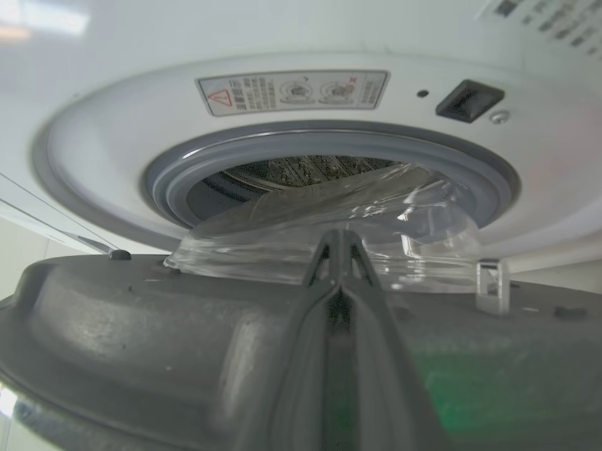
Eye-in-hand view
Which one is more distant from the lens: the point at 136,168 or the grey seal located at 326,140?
the point at 136,168
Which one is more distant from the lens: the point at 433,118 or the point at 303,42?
the point at 433,118
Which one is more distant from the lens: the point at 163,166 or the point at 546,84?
the point at 163,166
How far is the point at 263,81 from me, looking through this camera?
0.138 metres
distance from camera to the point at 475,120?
0.153 metres
